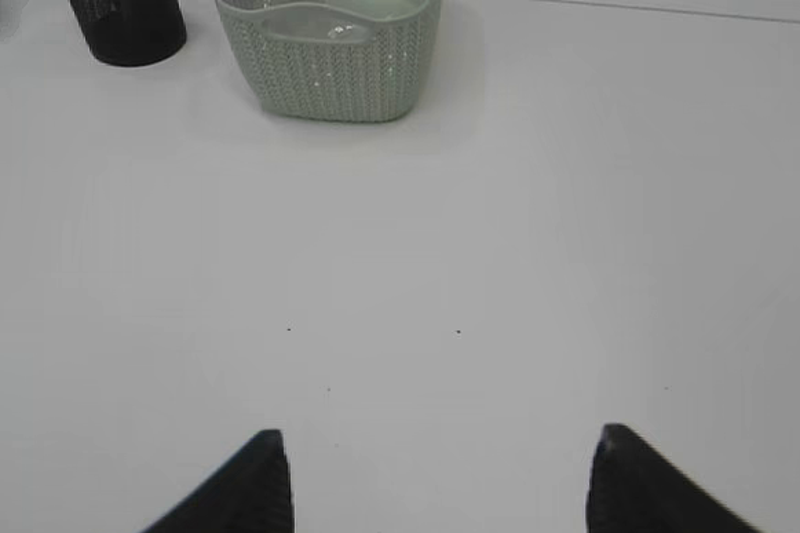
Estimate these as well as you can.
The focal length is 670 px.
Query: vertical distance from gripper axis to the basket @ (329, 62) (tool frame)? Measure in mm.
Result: 32 up
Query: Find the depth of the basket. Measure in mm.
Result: 463
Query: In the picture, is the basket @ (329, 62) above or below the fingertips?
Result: Above
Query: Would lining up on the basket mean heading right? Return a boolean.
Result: False
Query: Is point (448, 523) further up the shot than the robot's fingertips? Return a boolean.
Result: False
